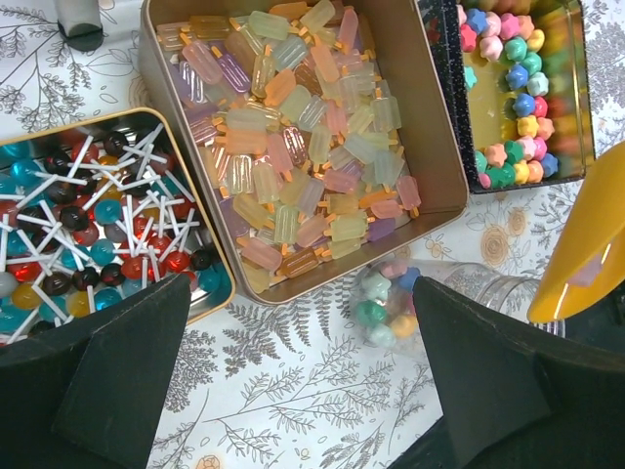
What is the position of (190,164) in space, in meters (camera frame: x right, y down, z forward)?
(-0.064, -0.041, 0.214)

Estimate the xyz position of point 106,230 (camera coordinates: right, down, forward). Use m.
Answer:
(-0.115, -0.005, 0.221)

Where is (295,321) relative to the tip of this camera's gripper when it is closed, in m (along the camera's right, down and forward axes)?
(-0.006, 0.044, 0.136)

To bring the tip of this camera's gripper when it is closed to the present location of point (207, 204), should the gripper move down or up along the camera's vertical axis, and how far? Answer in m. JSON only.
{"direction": "up", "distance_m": 0.037}

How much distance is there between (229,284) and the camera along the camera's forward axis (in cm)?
22.3

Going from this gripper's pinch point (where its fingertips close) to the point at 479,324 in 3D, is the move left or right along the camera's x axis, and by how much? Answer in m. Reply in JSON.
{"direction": "right", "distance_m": 0.045}

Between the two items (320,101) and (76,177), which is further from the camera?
(320,101)

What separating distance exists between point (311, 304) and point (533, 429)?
22.3 cm

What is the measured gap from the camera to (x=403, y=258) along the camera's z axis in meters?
0.330

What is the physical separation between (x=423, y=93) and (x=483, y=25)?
0.423ft

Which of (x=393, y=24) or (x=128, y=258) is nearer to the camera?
(x=128, y=258)

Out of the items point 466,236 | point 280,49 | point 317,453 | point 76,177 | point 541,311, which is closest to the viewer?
point 541,311

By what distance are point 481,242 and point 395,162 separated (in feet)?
0.434

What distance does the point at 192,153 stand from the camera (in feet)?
0.678

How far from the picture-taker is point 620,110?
18.95 inches

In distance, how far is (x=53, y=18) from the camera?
8.66 inches

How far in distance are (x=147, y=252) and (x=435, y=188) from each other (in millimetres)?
220

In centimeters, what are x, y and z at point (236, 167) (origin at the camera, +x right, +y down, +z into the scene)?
(-4.6, -4.8, 26.0)

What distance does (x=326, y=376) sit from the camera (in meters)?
0.296

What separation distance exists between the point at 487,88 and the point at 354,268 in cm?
25.5

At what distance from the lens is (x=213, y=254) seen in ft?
0.798

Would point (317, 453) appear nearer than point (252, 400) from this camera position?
No

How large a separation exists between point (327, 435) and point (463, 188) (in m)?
0.215

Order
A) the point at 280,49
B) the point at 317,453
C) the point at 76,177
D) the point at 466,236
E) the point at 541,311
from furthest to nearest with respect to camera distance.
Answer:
the point at 466,236 → the point at 317,453 → the point at 280,49 → the point at 76,177 → the point at 541,311

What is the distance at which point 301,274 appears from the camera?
0.915 feet

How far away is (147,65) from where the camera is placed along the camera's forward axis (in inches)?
8.51

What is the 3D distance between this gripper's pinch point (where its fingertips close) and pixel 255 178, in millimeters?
133
